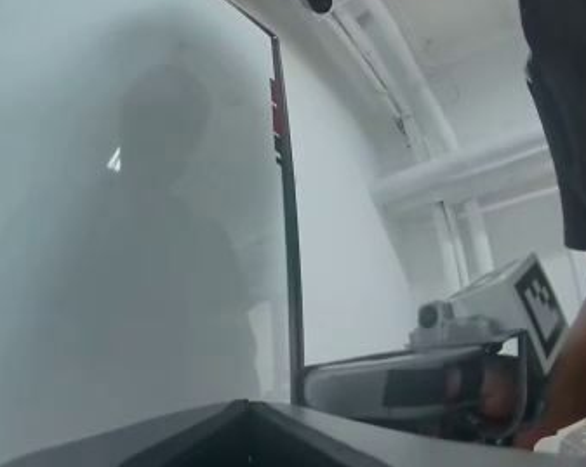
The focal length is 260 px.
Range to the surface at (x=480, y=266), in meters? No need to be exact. 1.36
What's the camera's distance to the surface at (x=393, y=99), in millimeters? 1588
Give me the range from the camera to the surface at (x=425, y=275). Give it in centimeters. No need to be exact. 168
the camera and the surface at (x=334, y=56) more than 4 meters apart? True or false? false
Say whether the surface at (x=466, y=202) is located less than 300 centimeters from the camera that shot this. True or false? true
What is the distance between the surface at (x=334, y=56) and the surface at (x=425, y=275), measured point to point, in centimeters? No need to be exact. 152
